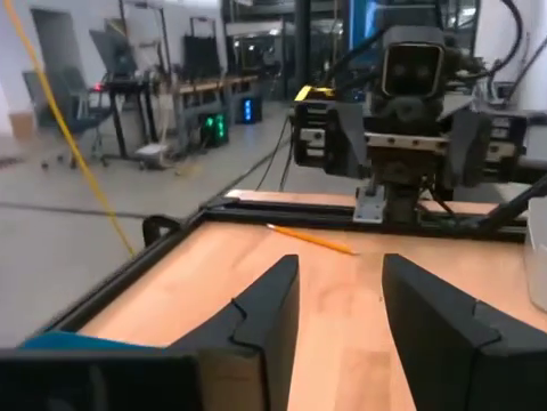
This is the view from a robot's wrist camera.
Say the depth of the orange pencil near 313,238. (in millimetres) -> 614 millimetres
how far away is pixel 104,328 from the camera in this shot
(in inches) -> 17.6 inches
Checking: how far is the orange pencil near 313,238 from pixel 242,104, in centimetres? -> 536.2 centimetres
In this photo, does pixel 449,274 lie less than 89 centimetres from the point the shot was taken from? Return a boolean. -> True
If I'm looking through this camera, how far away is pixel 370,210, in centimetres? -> 65.8 centimetres
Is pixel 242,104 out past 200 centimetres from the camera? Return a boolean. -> True
